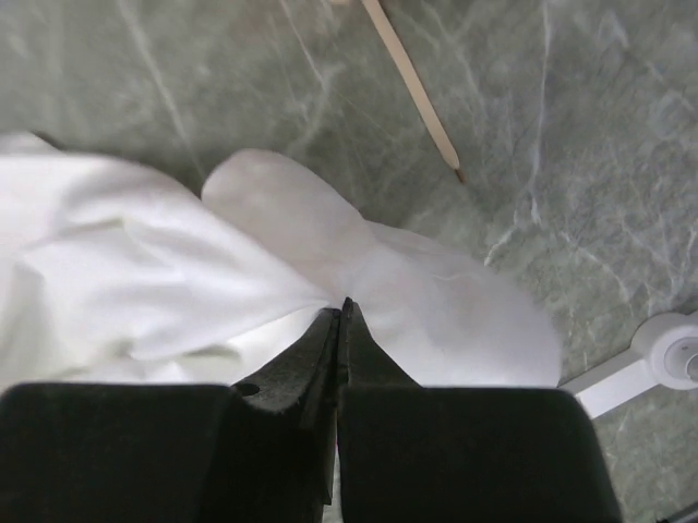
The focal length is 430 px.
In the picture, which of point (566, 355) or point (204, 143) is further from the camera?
point (566, 355)

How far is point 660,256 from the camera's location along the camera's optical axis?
1.151ft

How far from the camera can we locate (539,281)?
1.179ft

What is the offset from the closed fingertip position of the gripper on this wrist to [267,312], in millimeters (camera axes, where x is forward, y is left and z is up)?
(144, 56, -18)

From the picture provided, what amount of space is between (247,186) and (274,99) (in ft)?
0.24

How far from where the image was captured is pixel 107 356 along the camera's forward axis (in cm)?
33.5

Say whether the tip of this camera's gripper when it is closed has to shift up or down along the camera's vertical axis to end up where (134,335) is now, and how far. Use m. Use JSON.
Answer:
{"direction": "down", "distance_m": 0.039}

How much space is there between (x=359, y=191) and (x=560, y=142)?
0.16 meters

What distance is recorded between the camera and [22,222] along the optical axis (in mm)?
340

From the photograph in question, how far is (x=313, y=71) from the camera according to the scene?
1.078ft

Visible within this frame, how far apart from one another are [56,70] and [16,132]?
2.44 inches

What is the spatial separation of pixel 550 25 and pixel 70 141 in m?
0.39

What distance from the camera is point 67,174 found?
1.090ft

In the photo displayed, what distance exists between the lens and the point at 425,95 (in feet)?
1.08

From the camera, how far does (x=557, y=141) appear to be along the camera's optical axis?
1.095 ft

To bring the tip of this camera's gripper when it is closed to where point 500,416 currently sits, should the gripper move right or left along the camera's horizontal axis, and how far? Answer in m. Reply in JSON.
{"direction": "right", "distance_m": 0.016}

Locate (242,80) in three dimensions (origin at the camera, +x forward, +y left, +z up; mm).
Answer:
(332, 89, 139)

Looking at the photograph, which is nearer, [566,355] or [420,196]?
[420,196]

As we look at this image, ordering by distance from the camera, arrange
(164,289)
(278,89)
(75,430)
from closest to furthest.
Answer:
(75,430)
(164,289)
(278,89)

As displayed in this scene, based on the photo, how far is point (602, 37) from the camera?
12.46 inches

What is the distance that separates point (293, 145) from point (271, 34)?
0.08 m

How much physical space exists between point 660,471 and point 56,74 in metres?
0.63

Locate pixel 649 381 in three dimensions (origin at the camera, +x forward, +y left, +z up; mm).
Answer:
(354, -244, -102)

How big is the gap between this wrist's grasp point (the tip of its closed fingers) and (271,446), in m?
0.10

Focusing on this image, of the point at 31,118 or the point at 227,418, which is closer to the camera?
the point at 227,418

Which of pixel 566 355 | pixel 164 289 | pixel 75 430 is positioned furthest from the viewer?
pixel 566 355

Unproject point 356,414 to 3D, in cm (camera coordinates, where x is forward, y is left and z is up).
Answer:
(3.3, 0.0, -1.2)
